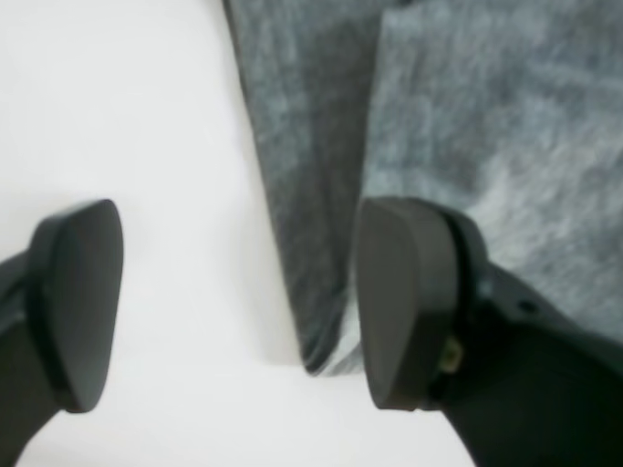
The T-shirt located at (570, 155) and pixel (514, 293): which one is nearer to the camera?
Answer: pixel (514, 293)
Estimate how far from the lens pixel (189, 303) is. Give it in m.
Answer: 0.204m
Determine whether pixel (77, 139) is positioned at a distance of less than 0.43m from the camera. True or false?
Answer: true
camera to pixel (90, 242) distance pls
Give it in m.
Answer: 0.096m
Based on this photo, what's the distance between pixel (514, 293) and pixel (479, 79) (m)?
Answer: 0.108m
In terms of distance to the camera, which is greater: pixel (479, 79) or pixel (125, 435)?
Answer: pixel (125, 435)
How far off is pixel (321, 285) from whoever took this picture (m)?
Answer: 0.192m
